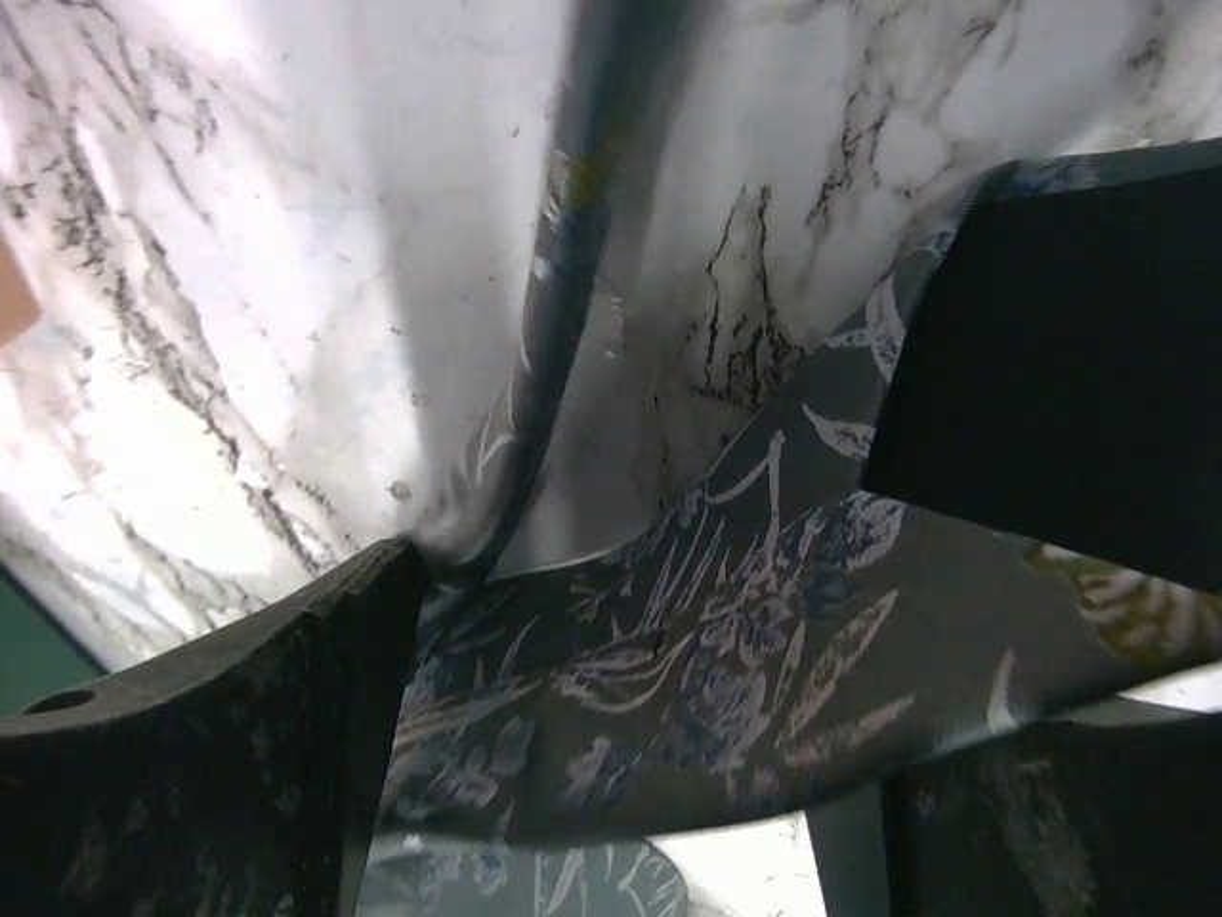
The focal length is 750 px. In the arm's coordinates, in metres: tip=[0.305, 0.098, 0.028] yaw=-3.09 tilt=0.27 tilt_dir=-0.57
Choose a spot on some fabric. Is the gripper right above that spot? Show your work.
Fabric: at (808, 635)
Going straight down, the gripper lands at: (587, 562)
Offset right in the picture ≈ 0.038 m
Offset up in the picture ≈ 0.037 m, after correcting for the viewing angle (in raw pixels, the point is below the landing spot)
Picture right, in the arm's axes = (cos(yaw), sin(yaw)) = (cos(-3.09), sin(-3.09)) = (-0.999, -0.052)
Picture up, in the arm's axes = (-sin(yaw), cos(yaw)) = (0.052, -0.999)
Move = offset right * picture right + offset up * picture up = 0.038 * (-0.999, -0.052) + 0.037 * (0.052, -0.999) = (-0.036, -0.039) m
New position = tip + move = (0.305, 0.098) + (-0.036, -0.039) = (0.269, 0.059) m
Distance to move = sqrt((-0.036)^2 + (-0.039)^2) = 0.053 m
Lined up (within 0.02 m)? 0.053 >= 0.02, so no
